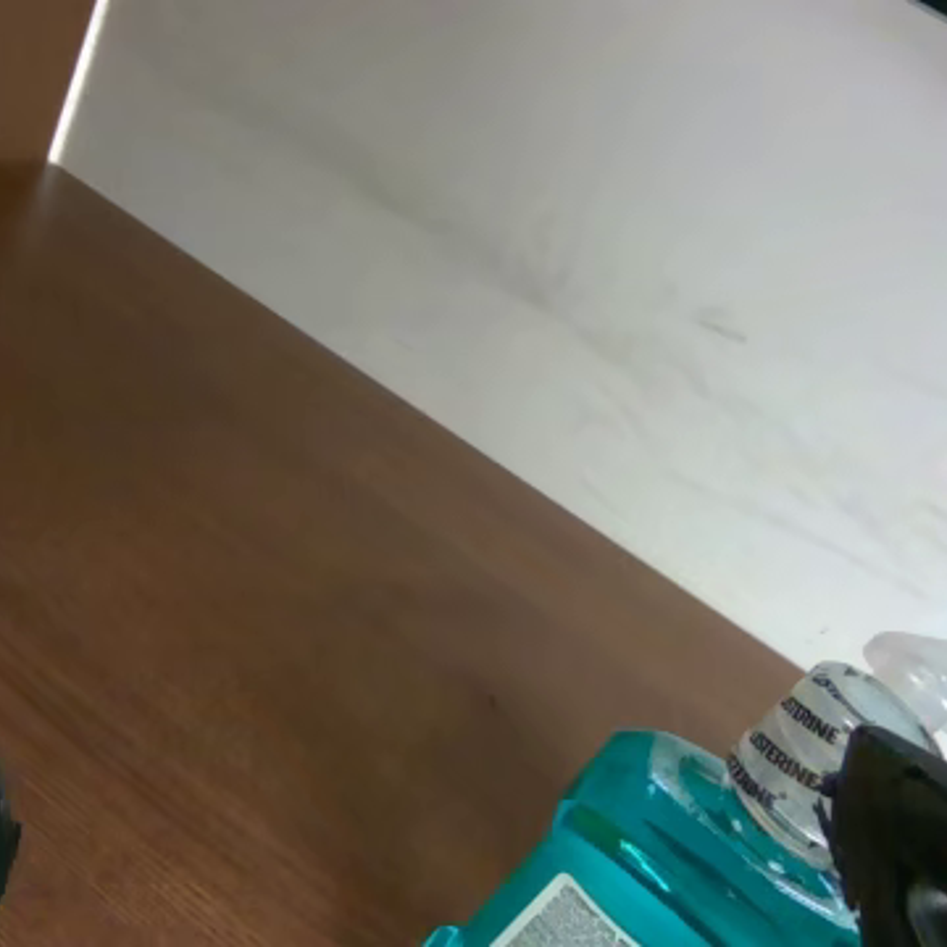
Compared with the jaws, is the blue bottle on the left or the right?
Right
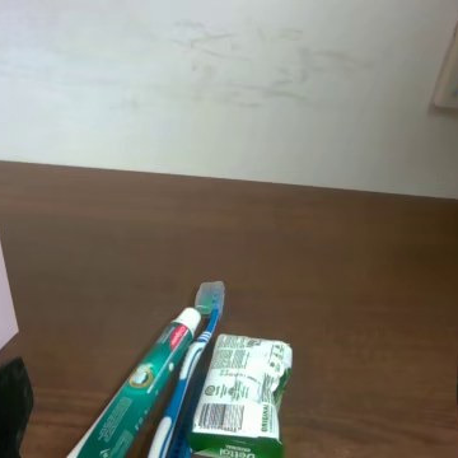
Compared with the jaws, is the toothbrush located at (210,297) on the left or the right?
Left
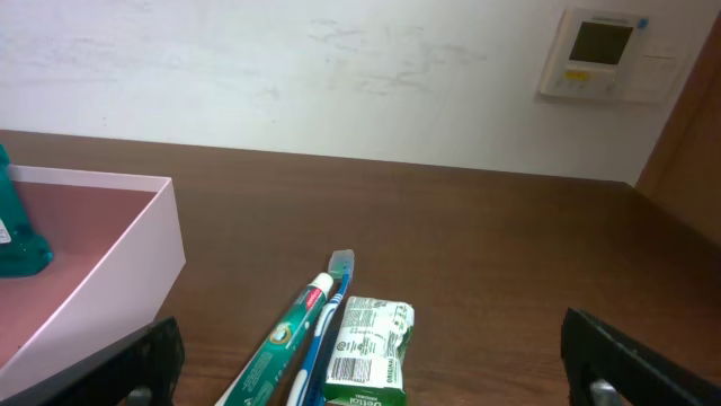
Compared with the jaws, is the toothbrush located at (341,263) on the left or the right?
Left
